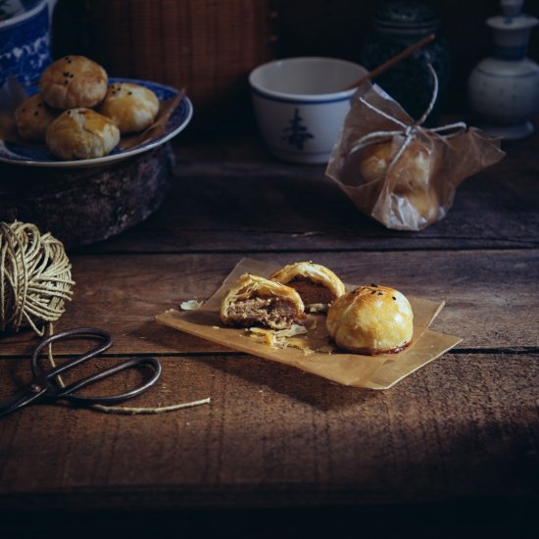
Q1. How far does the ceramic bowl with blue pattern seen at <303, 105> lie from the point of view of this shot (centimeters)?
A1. 107.8 cm

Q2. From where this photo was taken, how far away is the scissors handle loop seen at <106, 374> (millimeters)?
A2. 812 mm

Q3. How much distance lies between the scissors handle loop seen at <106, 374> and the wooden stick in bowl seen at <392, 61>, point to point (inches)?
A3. 15.5 in

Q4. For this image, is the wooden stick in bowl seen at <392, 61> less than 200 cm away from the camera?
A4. Yes

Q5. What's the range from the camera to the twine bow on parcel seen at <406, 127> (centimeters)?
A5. 99.6 cm

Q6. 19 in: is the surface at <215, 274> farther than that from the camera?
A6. Yes

